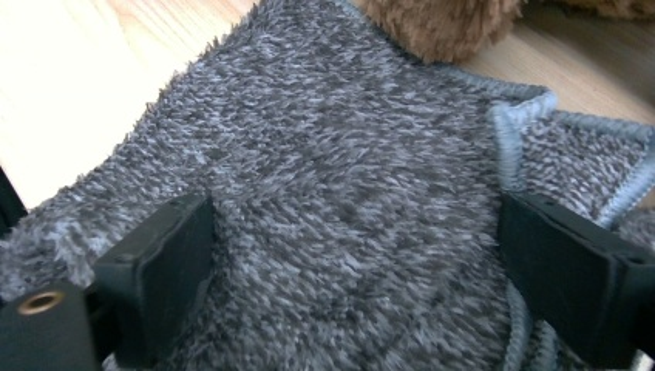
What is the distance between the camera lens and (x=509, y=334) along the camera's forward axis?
7.8 cm

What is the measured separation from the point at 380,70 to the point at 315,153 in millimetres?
36

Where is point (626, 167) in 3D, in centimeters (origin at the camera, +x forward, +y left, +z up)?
(9.1, -8.2, 0.5)

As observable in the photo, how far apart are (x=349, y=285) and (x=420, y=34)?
0.08m

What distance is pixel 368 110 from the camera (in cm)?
10.4

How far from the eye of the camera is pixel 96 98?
0.417 ft

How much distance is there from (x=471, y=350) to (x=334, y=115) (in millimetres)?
72

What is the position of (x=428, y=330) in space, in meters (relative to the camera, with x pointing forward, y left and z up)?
(0.080, -0.025, -0.035)

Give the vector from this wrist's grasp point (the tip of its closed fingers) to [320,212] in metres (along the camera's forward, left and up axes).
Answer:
(-0.021, 0.010, -0.001)

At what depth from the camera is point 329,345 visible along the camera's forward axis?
3.12 inches

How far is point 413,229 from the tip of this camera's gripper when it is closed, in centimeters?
2.7

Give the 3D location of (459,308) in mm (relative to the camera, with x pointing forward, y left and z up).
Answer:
(82, -32, -30)

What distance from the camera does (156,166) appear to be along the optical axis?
0.10m

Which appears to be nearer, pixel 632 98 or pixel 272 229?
pixel 272 229

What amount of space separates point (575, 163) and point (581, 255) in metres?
0.04

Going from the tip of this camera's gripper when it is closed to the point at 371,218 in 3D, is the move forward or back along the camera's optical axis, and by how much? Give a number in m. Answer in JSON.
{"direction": "back", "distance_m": 0.022}

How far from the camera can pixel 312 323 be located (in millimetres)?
82

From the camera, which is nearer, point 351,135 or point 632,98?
point 351,135

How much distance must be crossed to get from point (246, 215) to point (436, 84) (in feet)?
0.23

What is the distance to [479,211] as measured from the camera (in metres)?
0.09

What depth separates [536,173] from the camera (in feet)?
0.30

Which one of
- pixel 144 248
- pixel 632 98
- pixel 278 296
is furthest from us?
pixel 632 98

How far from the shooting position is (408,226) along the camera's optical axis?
9.0 centimetres

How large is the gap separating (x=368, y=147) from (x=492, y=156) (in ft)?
0.12

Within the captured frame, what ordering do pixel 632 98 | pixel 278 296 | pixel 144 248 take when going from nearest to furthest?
pixel 144 248
pixel 278 296
pixel 632 98

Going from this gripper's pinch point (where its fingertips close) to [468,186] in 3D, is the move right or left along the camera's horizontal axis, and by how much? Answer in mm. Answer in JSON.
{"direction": "right", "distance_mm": 31}
